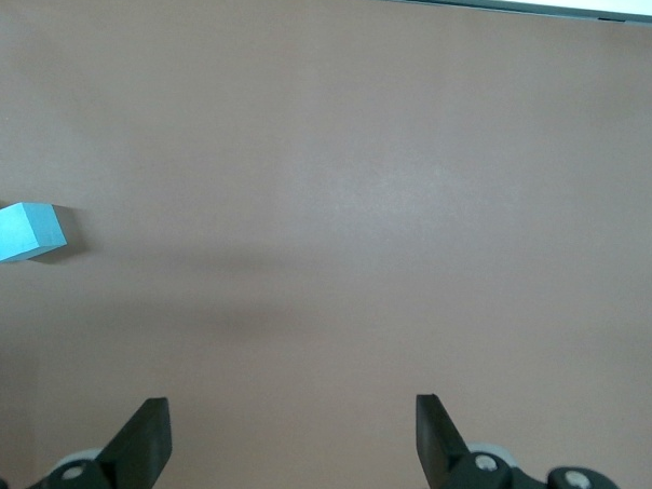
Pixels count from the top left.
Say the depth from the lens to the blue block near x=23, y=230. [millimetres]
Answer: 501mm
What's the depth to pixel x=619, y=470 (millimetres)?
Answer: 603mm
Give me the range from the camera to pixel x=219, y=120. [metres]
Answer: 0.560m
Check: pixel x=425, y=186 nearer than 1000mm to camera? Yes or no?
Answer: Yes
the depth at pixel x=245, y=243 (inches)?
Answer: 22.5in
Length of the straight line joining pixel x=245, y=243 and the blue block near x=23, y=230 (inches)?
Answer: 10.6in
